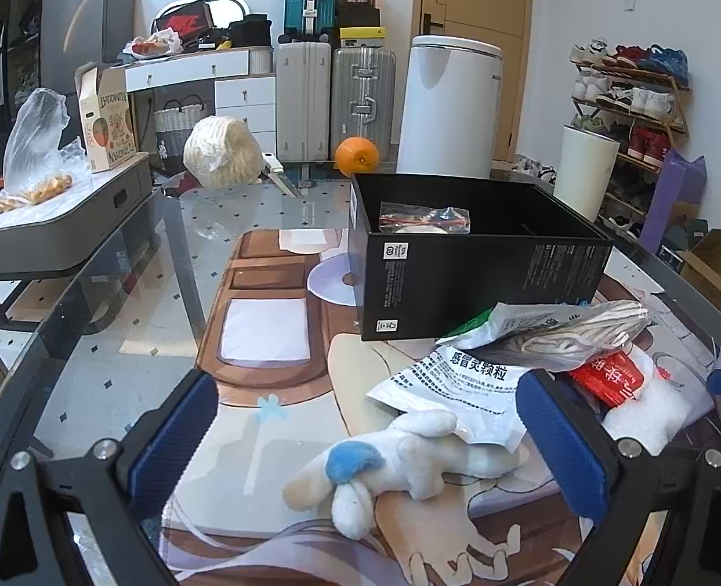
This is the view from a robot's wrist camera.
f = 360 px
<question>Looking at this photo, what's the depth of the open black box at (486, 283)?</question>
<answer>20.6 centimeters, roughly.</answer>
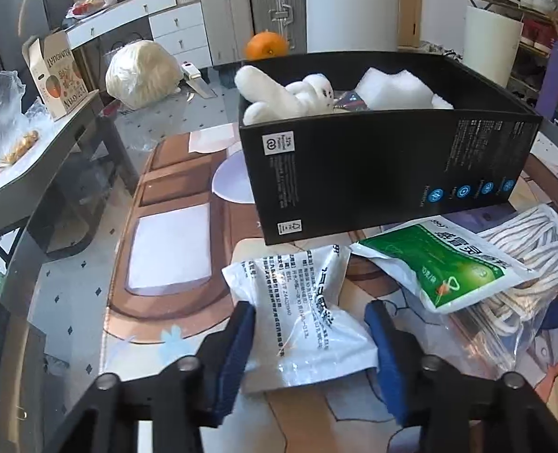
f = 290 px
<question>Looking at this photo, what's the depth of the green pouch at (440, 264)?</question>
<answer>10.4 centimeters, roughly.</answer>
